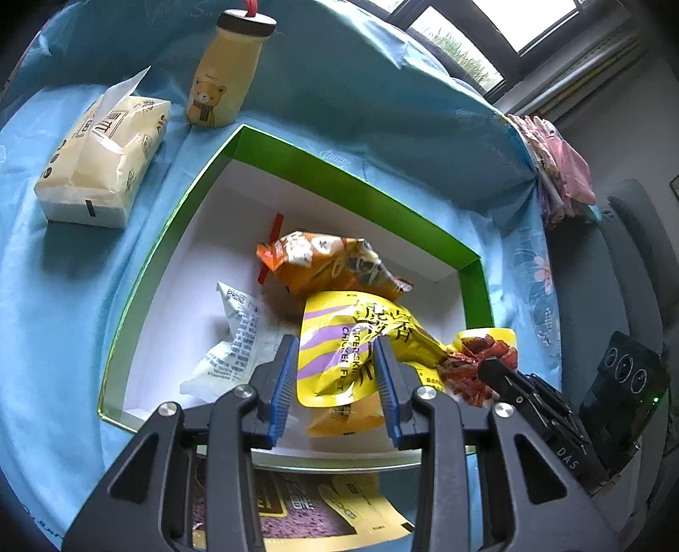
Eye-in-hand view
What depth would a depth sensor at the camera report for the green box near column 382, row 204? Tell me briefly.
Around 21.8 cm.
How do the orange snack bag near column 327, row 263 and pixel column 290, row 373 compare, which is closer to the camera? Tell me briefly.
Closer: pixel column 290, row 373
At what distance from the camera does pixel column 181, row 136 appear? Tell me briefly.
Looks like 20.6 cm.
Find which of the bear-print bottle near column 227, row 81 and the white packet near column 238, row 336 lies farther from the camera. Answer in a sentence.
The bear-print bottle, it's more distant.
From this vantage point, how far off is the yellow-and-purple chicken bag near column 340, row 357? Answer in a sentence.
I'd estimate 12.3 cm.
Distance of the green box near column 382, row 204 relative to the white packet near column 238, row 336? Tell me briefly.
~15.8 cm
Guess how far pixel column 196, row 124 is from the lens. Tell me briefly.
Maybe 22.2 cm.
